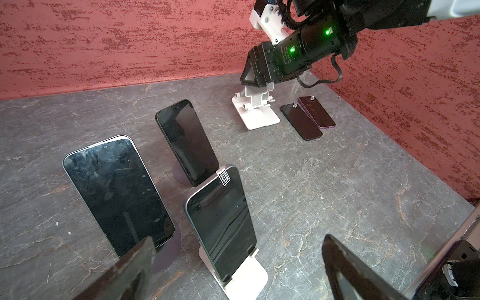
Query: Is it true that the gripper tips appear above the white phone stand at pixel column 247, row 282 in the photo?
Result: Yes.
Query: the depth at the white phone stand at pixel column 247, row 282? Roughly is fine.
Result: It's roughly 27 cm from the lens.
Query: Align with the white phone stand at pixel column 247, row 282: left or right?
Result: Right, I think.
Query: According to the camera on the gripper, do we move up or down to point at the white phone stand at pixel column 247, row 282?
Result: Head down to aim at the white phone stand at pixel column 247, row 282.
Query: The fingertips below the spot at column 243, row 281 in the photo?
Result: No.
